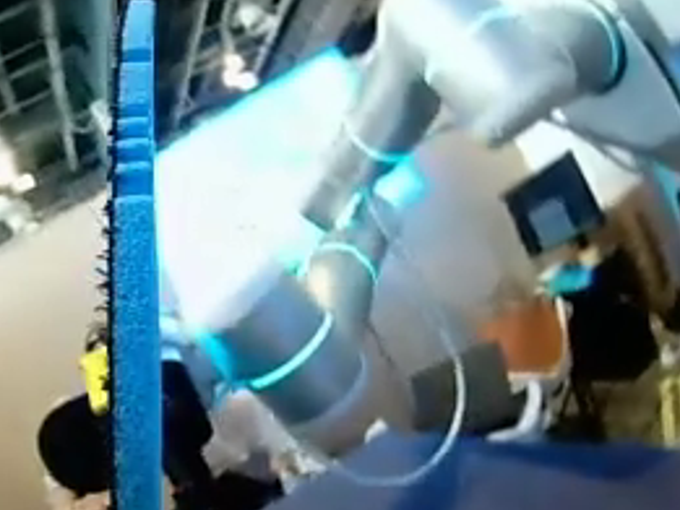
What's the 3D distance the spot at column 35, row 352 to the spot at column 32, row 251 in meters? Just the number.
0.46
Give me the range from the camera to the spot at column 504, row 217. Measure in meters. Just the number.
2.88
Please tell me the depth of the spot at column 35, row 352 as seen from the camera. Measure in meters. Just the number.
2.06
